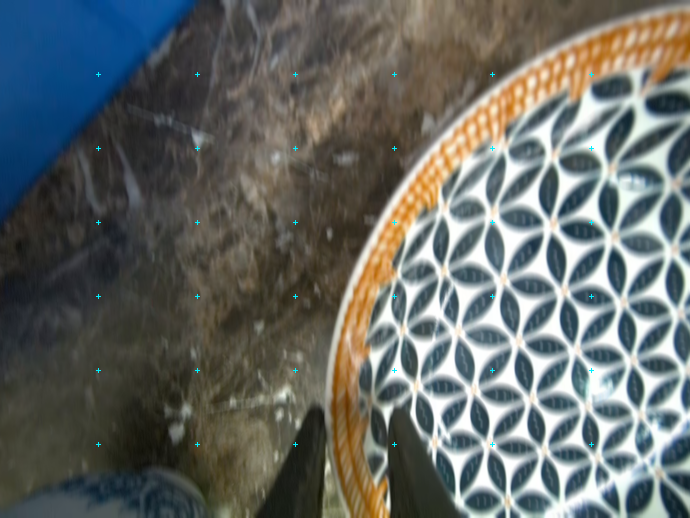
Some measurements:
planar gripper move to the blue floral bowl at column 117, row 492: Left: 8.6 centimeters, down: 3.0 centimeters
